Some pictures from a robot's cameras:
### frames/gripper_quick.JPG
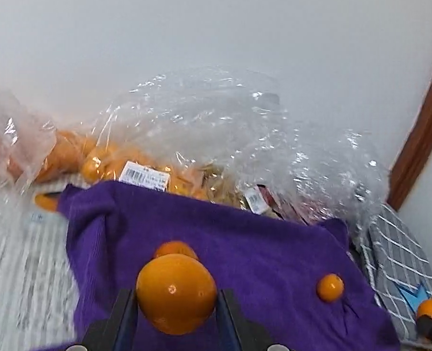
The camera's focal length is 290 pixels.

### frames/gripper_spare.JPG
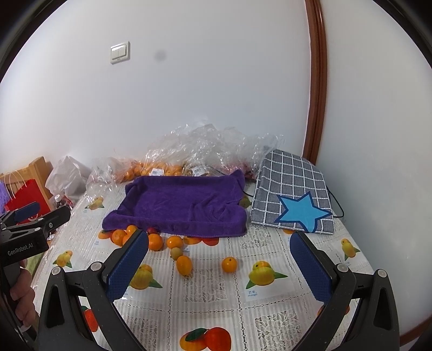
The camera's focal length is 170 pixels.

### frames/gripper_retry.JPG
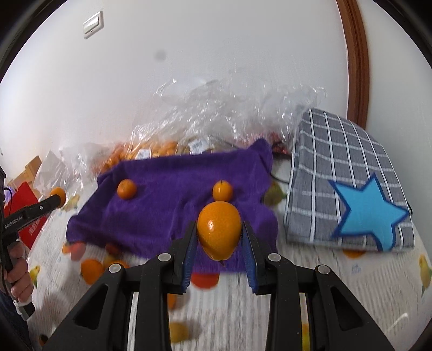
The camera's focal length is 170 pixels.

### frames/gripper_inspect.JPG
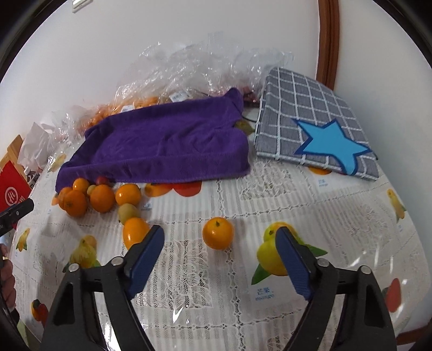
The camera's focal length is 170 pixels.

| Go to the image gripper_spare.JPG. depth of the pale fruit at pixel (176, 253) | 31.4 centimeters |
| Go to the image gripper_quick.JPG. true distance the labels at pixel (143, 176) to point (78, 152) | 9.1 centimeters |
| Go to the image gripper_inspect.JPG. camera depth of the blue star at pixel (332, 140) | 24.1 centimeters |
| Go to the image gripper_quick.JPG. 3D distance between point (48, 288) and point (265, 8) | 47.2 centimeters |
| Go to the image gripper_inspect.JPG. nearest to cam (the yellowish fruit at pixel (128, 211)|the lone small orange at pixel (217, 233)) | The lone small orange |
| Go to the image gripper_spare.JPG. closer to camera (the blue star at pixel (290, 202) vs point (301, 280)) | Point (301, 280) |
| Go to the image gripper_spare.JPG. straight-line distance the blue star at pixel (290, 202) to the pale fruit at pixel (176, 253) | 33.8 centimeters |
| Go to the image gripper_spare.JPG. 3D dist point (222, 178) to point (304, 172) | 28.8 centimeters |
